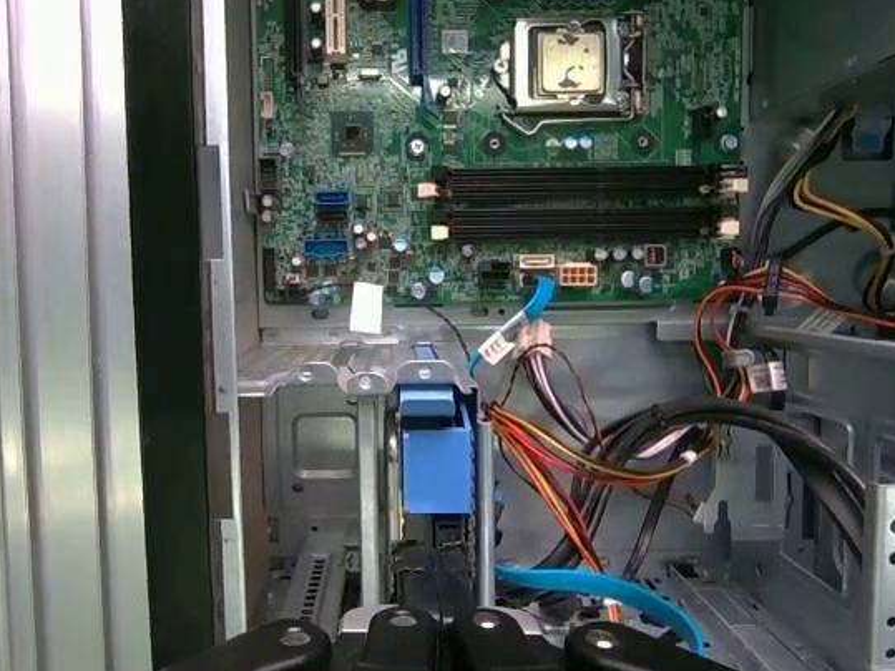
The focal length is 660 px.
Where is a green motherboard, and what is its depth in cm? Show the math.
Position in the image: (500, 97)
Edges: (259, 110), (741, 110)
Span in pixels = 741 − 259 = 482 px
Real span ≈ 24.4 cm
Distance = focal length × real span ÷ span in pixels = 660 × 24.4 ÷ 482 = 33.4 cm
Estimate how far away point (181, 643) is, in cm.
19.0
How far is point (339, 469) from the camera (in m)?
0.36
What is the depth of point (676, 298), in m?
0.34
